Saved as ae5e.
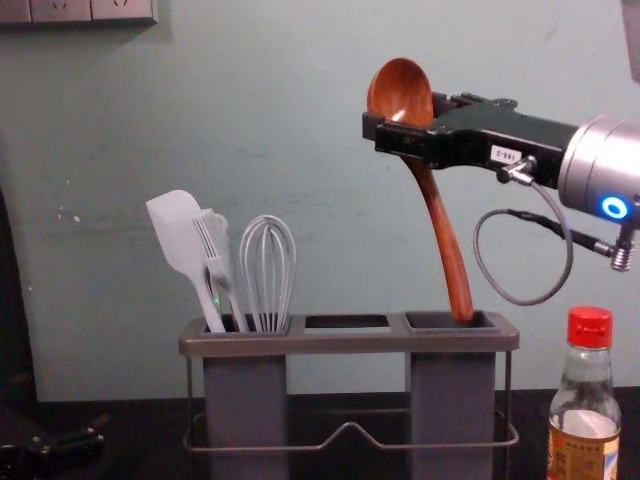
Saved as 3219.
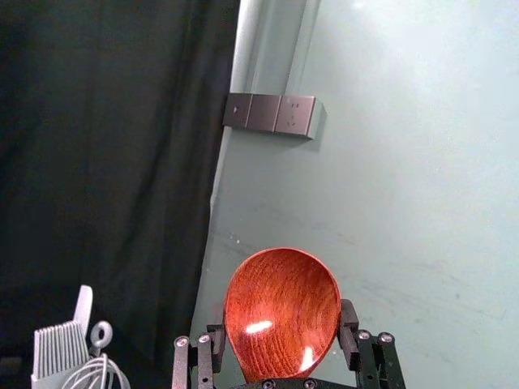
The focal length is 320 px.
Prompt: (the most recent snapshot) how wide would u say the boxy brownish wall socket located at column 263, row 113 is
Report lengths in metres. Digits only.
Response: 0.086

